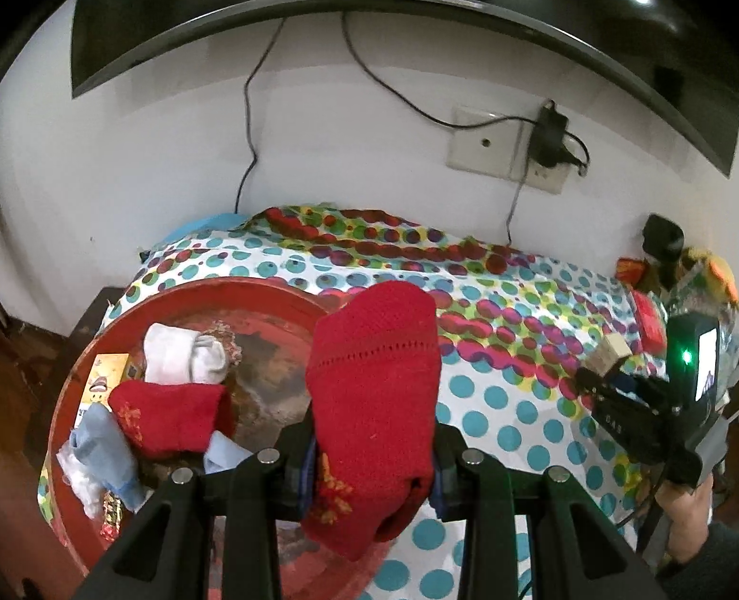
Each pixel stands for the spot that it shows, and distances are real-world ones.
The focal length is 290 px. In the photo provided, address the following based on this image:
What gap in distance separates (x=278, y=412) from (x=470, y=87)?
39.6 cm

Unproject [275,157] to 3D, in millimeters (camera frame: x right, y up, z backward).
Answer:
(-126, 193, -348)

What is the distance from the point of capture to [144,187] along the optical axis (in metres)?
0.365

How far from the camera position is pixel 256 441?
0.196 m

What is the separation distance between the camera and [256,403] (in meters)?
0.219

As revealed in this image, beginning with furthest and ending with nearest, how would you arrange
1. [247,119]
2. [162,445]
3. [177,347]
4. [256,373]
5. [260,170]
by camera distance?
[260,170] → [247,119] → [256,373] → [177,347] → [162,445]

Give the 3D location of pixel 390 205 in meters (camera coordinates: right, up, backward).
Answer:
(0.029, 0.130, -0.388)

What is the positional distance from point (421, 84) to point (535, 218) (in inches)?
9.57

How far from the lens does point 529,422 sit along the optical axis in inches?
8.55

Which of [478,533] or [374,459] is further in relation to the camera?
[374,459]

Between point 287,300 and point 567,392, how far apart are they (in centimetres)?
29.5

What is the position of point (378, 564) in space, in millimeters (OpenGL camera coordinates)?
(5, -143, -111)

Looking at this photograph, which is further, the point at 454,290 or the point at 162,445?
the point at 454,290

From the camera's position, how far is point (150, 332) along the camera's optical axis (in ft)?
0.643

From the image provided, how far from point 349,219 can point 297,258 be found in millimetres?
97

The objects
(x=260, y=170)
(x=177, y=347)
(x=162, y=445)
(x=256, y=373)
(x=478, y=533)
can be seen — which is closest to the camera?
(x=478, y=533)

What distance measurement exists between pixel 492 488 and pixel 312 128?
386 millimetres

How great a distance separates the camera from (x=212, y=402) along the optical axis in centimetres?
17.3

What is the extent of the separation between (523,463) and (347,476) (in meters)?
0.198

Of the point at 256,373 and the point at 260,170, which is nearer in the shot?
the point at 256,373

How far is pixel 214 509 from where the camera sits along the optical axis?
56 millimetres

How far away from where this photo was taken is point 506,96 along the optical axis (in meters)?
0.261

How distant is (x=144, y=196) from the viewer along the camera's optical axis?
377 mm
